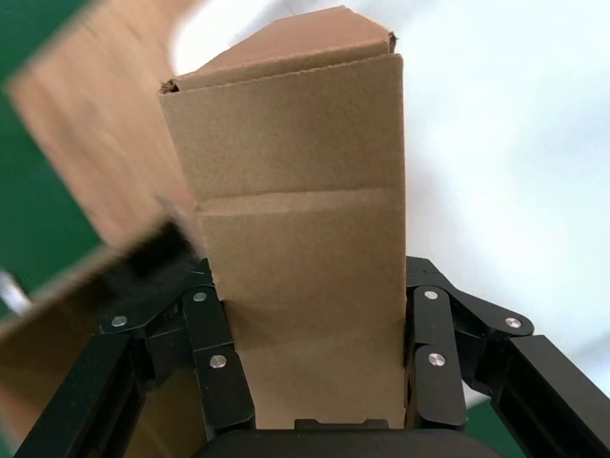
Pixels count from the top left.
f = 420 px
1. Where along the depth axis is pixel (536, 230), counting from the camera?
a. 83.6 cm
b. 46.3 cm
b. 46.3 cm
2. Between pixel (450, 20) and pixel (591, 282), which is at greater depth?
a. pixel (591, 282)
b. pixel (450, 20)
a. pixel (591, 282)
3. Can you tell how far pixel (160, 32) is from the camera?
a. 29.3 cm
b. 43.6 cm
b. 43.6 cm
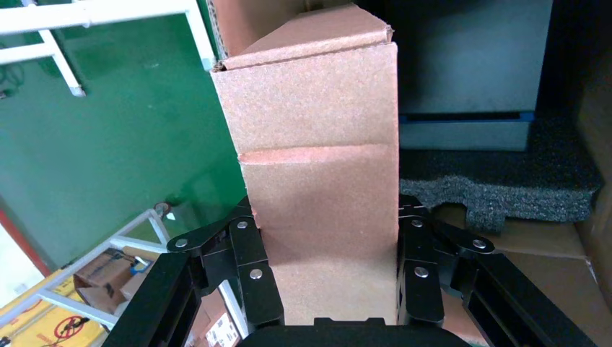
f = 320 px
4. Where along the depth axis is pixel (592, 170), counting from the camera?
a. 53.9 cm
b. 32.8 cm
b. 32.8 cm
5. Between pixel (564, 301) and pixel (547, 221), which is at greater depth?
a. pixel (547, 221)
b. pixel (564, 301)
a. pixel (547, 221)
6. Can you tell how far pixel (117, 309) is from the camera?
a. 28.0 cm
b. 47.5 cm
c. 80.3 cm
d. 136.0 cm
d. 136.0 cm
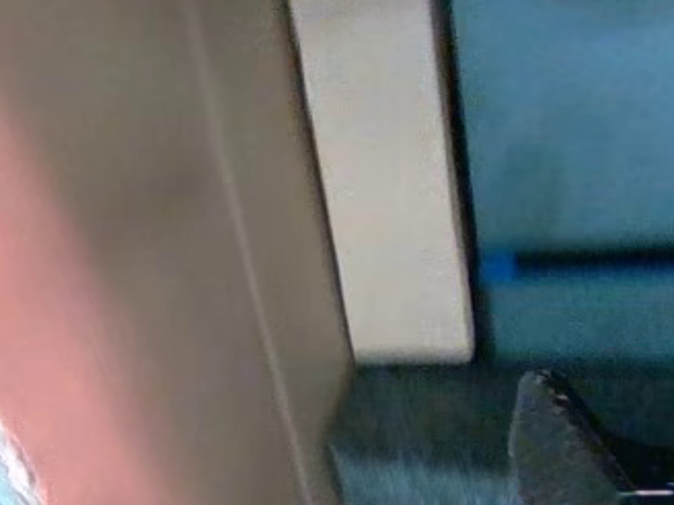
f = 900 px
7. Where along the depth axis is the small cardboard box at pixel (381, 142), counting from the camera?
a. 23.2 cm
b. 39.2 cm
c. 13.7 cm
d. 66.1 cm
b. 39.2 cm
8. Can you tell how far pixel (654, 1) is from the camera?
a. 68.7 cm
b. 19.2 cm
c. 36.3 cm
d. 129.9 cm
c. 36.3 cm
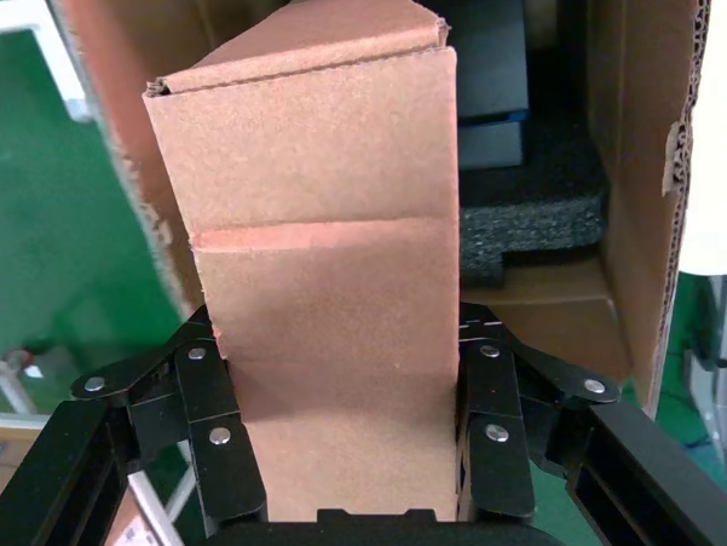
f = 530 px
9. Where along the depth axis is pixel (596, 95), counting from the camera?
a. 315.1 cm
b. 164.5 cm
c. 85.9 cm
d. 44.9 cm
d. 44.9 cm
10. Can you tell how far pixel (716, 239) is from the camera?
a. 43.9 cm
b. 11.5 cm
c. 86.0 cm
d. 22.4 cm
a. 43.9 cm
